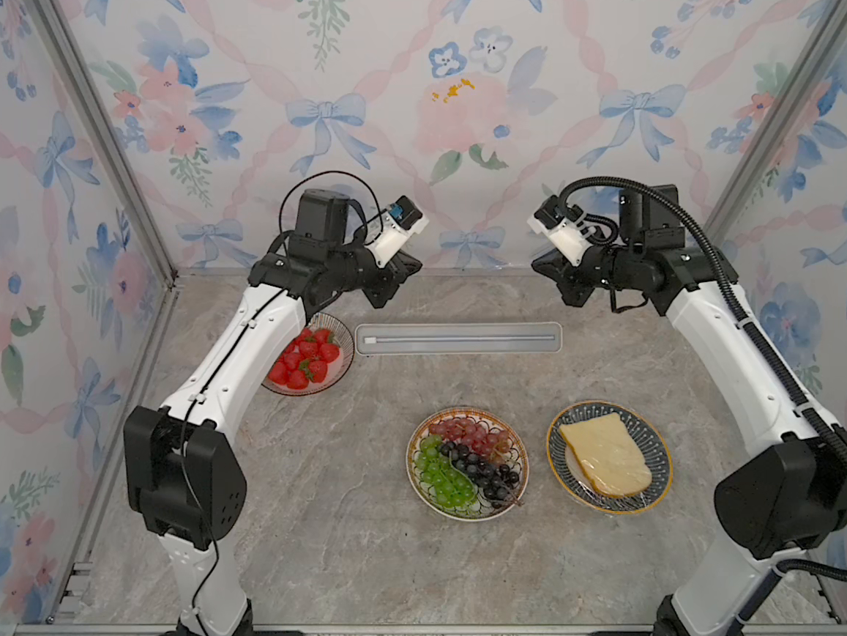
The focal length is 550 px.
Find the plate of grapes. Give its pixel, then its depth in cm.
(463, 464), 89.6 cm
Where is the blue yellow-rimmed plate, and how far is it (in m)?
(606, 453), 0.917 m
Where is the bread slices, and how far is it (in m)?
(615, 463), 0.903 m
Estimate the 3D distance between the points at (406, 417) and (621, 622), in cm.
45.8
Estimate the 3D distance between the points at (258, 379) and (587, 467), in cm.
59.4
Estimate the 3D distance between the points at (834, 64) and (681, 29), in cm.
24.8
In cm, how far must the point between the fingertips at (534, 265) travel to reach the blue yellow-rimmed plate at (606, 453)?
34.8
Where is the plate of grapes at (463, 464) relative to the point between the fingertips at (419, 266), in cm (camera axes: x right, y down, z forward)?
7.5, 31.7, 7.1
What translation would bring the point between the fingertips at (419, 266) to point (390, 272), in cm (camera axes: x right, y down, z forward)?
-4.2, 1.9, -10.1
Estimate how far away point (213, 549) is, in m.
0.541
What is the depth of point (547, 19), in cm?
86.4
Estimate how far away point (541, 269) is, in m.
0.821
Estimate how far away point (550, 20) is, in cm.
86.6
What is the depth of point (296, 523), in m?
0.882
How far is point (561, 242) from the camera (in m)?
0.726
